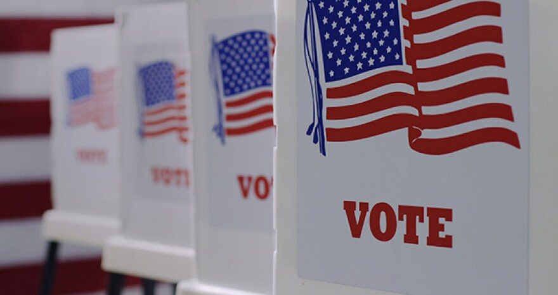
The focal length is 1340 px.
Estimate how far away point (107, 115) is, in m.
3.39
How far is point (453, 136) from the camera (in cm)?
171.7
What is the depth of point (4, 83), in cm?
429.1
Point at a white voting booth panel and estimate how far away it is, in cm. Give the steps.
Position in the image: (84, 135)
Edge pixels: (82, 243), (86, 26)
Size in pixels = sqrt((86 - 82)^2 + (243 - 26)^2) = 217 px
Physical size: about 56.0 cm
Depth = focal length * physical size / size in pixels = 1340 * 56.0 / 217 = 345.8 cm
